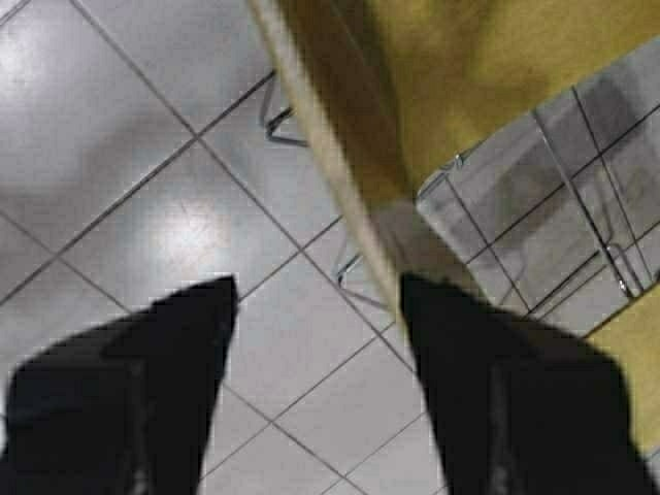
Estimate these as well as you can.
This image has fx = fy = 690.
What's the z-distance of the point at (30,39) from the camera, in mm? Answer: About 856 mm.
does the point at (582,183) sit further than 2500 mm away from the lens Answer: No.
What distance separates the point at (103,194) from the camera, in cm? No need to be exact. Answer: About 98 cm.
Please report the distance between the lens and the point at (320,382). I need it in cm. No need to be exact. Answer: About 123 cm.
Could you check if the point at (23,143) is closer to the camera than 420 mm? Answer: No.
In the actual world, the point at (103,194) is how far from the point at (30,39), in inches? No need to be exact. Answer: About 9 in.
